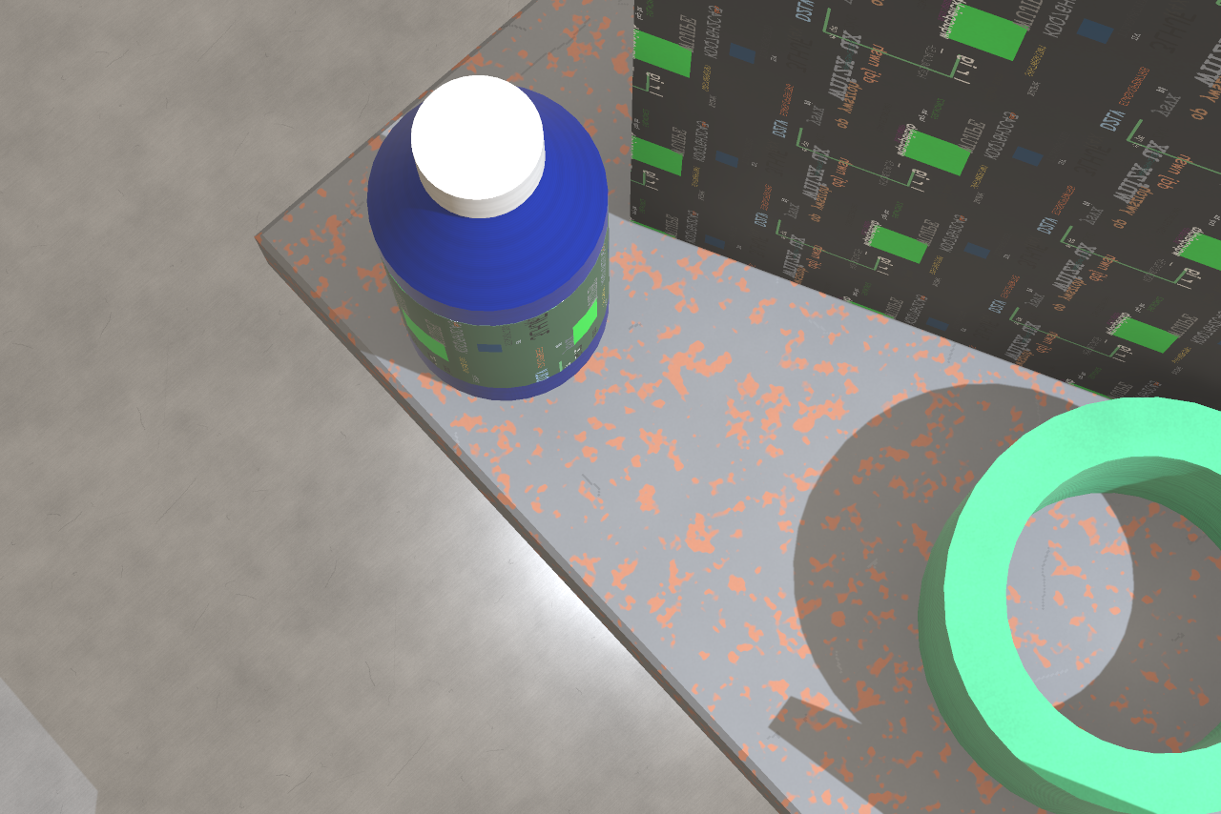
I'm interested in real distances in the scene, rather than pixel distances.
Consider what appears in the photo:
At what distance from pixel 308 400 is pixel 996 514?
78.9 centimetres

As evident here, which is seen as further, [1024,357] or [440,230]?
[1024,357]

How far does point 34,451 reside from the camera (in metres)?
1.268

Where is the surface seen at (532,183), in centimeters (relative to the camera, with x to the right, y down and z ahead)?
(-1.8, -5.1, 48.2)

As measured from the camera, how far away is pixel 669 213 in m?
0.588

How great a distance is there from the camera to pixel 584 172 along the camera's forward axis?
507 millimetres

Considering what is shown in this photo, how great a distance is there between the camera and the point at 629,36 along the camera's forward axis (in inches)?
24.48

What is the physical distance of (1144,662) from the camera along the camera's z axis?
57.8 centimetres

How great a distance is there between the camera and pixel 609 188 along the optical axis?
2.003 feet

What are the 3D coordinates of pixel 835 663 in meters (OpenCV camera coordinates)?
(0.062, 0.071, 0.578)

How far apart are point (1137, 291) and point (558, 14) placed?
0.203 m

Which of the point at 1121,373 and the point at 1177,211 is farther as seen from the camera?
the point at 1121,373

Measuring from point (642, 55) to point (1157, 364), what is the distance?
166mm

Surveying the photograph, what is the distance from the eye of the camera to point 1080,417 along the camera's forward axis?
54.5cm

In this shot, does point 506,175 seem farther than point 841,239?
No

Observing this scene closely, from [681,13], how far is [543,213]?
0.063m

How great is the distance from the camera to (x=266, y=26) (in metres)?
1.333

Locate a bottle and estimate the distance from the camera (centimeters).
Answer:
[494, 236], 49.2 centimeters
